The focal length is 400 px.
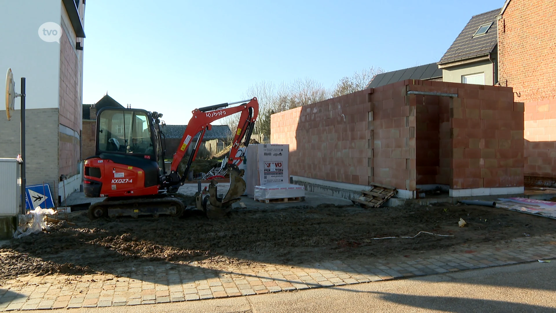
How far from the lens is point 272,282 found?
5.55 meters

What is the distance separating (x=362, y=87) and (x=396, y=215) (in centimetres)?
3184

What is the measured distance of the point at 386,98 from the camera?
12.8 metres

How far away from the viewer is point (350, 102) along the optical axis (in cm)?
1475

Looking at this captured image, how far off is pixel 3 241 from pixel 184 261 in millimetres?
3759

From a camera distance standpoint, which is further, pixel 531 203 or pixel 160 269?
pixel 531 203

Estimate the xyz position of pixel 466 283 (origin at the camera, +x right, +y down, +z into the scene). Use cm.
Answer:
(254, 171, 545)

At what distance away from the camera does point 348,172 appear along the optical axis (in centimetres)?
1497

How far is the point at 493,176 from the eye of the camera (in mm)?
12508

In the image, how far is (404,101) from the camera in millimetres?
11953

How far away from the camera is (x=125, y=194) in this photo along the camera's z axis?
32.3 feet

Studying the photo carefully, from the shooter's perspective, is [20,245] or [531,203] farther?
[531,203]

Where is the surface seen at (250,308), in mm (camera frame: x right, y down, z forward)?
(-318, 1744, 4656)

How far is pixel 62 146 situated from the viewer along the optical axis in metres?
13.2

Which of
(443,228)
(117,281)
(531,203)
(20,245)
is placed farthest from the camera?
(531,203)

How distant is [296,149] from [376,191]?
7335 mm

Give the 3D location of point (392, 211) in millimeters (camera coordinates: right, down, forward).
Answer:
(3134, 1513, 11047)

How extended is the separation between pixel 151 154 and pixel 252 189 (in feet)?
19.4

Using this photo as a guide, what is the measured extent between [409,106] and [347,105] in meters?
3.53

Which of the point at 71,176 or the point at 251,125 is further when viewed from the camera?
the point at 71,176

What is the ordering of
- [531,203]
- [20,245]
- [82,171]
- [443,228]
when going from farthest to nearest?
1. [82,171]
2. [531,203]
3. [443,228]
4. [20,245]

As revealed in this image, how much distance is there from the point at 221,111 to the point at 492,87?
8331 mm

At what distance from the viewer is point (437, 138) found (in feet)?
43.3
